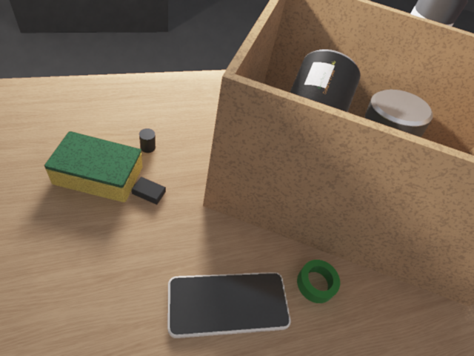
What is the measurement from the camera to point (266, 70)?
23.03 inches

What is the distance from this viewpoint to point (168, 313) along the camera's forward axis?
0.40m

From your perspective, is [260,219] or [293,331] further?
[260,219]

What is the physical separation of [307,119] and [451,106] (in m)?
0.34

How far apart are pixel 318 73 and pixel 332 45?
15.5cm

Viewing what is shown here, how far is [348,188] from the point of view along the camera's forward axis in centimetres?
38.0

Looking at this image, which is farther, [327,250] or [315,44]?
[315,44]

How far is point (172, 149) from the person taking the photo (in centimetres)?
55.2

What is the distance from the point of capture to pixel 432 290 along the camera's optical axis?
46.7cm

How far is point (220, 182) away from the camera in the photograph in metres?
0.45

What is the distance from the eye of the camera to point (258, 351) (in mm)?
393

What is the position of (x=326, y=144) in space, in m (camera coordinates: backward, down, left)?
(-0.345, -0.032, -0.087)

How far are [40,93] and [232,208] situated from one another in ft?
1.25

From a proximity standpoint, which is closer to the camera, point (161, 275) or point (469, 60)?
point (161, 275)

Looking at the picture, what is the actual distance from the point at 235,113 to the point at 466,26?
3337mm

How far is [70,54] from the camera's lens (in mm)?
1859

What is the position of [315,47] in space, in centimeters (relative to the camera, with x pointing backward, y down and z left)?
(-54.0, -19.9, -12.1)
